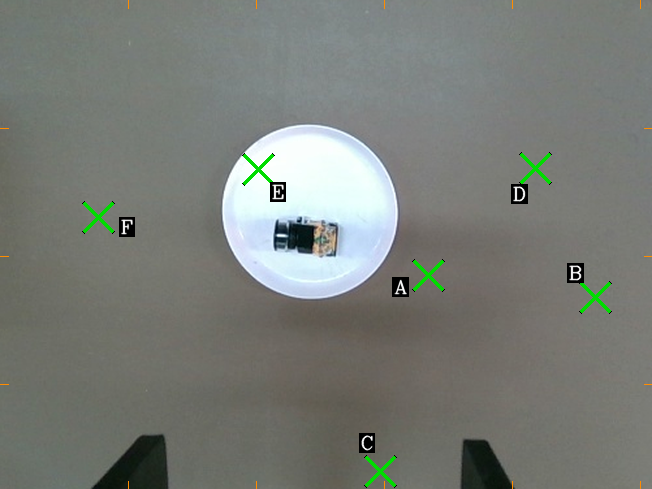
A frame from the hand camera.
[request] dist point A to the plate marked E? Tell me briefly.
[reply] The 3D distance between point A and the plate marked E comes to 21.9 centimeters.
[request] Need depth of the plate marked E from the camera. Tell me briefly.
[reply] The plate marked E is at a depth of 54.5 centimeters.
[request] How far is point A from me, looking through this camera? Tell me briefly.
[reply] The depth of point A is 56.1 centimeters.
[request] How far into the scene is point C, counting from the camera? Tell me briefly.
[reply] Looking through the camera, point C is about 61.6 centimeters away.
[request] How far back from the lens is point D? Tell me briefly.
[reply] Along the camera's viewing axis, point D is 53.0 centimeters out.
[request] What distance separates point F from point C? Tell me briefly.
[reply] Taking depth into account, point F and point C are 45.0 centimeters apart.
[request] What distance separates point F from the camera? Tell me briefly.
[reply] In camera coordinates, point F has a depth of 56.7 centimeters.
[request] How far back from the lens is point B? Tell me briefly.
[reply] From the lens, point B is about 55.5 centimeters away.
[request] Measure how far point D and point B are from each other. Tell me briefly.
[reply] Taking depth into account, point D and point B are 16.6 centimeters apart.
